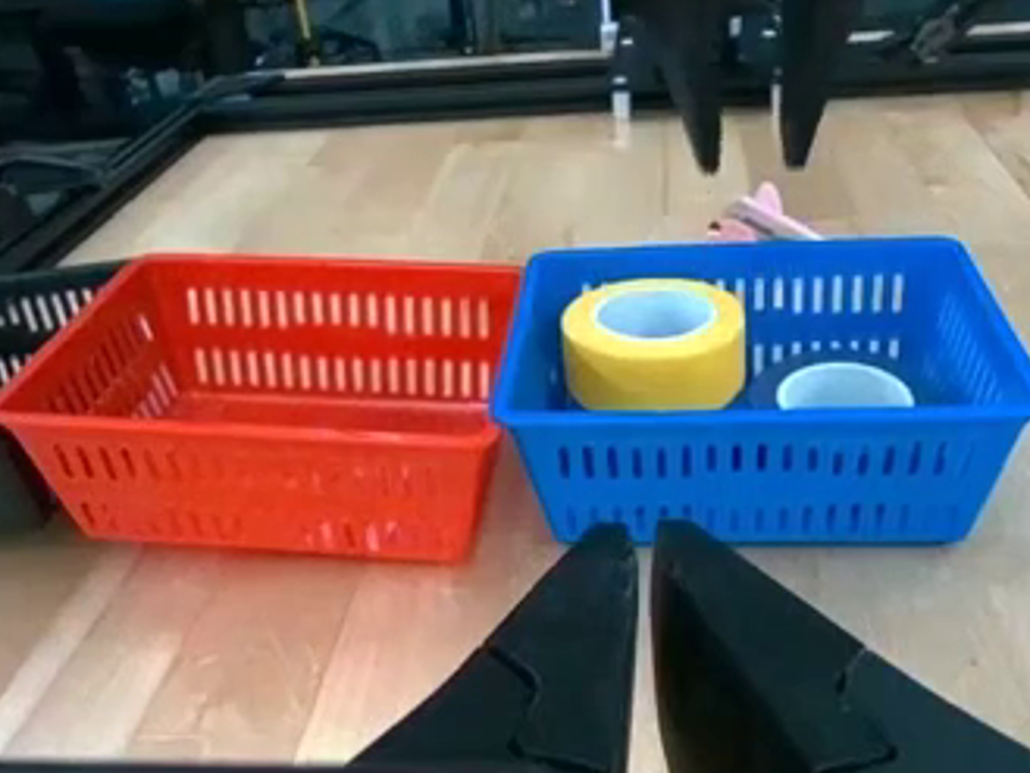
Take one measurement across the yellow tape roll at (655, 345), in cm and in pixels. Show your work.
Real size ≈ 5.9 cm
Edge pixels: (561, 344), (743, 344)
Size in the image = 743 − 561 = 182 px
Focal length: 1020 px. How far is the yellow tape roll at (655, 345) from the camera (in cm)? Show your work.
Distance = focal length × real size / size in the image = 1020 × 5.9 / 182 = 33.1 cm
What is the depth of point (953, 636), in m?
0.28
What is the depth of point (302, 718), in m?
0.28
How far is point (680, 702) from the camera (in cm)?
8.7
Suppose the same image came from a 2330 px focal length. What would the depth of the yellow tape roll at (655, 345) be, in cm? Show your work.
Distance = focal length × real size / size in the image = 2330 × 5.9 / 182 = 75.5 cm
